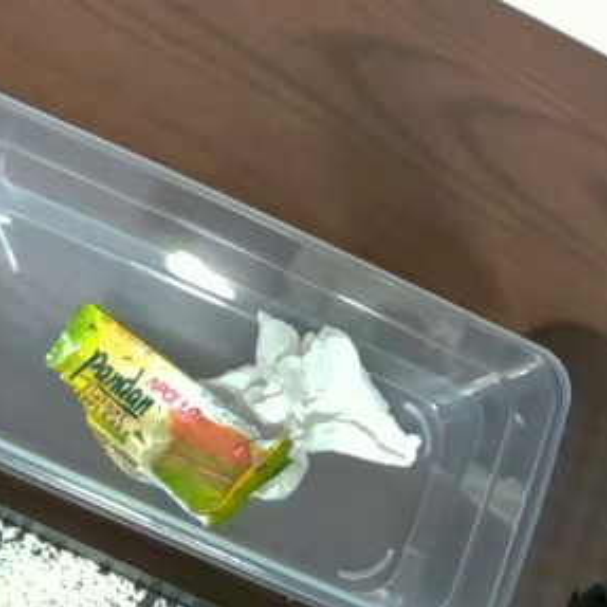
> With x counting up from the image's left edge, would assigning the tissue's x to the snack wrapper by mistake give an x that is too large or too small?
too large
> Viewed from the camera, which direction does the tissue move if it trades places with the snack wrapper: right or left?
left
